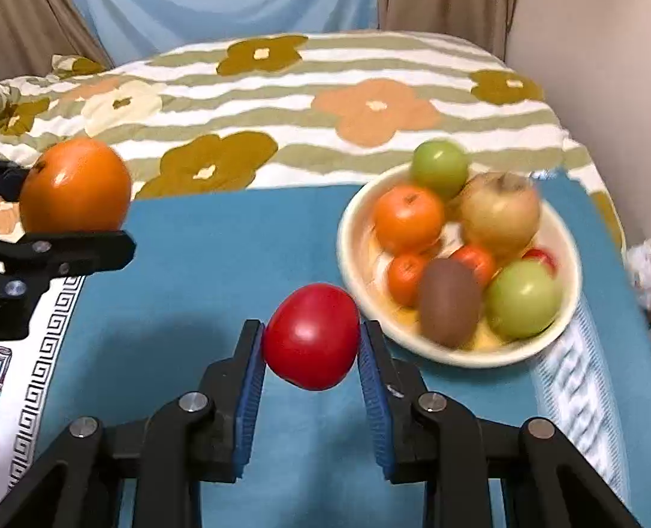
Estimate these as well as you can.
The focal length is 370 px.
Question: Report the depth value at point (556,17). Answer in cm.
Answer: 77.5 centimetres.

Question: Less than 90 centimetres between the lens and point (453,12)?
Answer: Nope.

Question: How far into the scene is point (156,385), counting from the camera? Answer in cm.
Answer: 24.3 centimetres.

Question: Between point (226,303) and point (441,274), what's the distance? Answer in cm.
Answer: 16.6 centimetres.

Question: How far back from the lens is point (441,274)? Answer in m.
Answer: 0.227 metres.

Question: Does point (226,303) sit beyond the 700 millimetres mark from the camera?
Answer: Nope.

